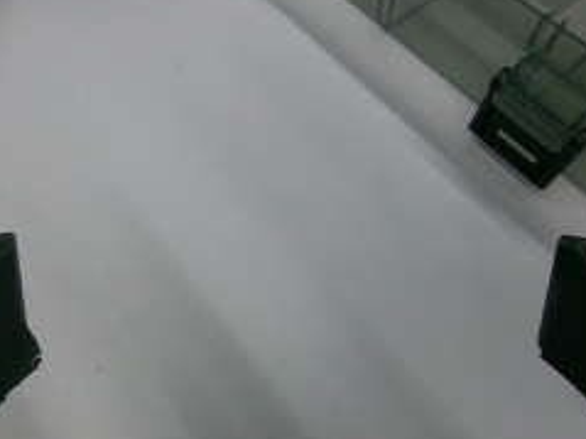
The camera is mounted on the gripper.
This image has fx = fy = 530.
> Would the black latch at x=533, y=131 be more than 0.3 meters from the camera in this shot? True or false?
false
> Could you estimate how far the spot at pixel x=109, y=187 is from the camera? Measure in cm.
about 15.9 centimeters
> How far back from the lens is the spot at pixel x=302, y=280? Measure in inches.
about 5.8 inches
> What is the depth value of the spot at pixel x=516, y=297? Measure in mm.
about 144 millimeters
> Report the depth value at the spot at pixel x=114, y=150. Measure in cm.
about 16.5 centimeters
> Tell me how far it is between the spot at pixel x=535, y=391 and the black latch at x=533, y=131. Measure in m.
about 0.063 meters
